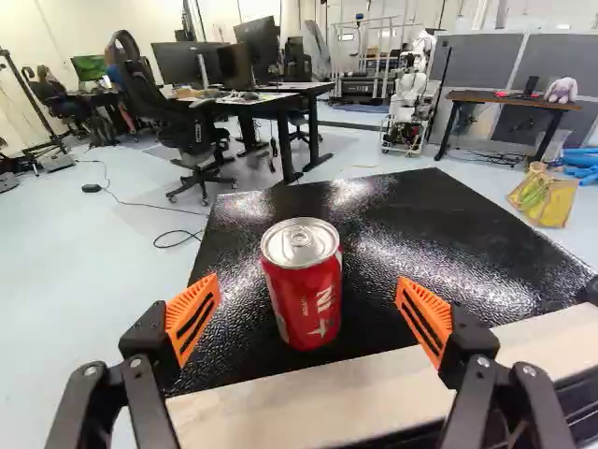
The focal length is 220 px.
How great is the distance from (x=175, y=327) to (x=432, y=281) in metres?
0.25

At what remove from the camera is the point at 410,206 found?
37.5 centimetres

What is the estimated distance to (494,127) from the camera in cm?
258.6

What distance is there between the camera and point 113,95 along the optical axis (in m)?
3.40

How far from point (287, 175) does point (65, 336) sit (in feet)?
6.01

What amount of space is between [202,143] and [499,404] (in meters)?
2.06

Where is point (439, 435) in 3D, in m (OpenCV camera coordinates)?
(0.093, 0.143, 0.155)

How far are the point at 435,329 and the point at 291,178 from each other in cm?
218.3

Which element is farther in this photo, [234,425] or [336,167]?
[336,167]

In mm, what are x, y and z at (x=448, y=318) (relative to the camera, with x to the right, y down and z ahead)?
(83, 50, 131)

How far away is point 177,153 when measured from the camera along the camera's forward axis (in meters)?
3.17

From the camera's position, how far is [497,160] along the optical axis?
2554 millimetres

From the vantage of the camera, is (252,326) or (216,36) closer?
(252,326)

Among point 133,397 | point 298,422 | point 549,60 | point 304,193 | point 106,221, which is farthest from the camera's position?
point 549,60

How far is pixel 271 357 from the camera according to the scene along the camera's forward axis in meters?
0.20

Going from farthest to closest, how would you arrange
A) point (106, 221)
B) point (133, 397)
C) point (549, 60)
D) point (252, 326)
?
point (549, 60), point (106, 221), point (252, 326), point (133, 397)

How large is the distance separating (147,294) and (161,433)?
4.754 feet

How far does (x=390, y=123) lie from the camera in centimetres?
264.0

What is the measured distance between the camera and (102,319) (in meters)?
1.11

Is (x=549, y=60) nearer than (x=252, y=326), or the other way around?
(x=252, y=326)

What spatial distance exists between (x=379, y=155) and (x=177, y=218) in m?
2.37

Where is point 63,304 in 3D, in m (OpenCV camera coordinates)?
(-1.354, 0.390, 1.194)

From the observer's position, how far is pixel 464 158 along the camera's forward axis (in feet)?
8.61
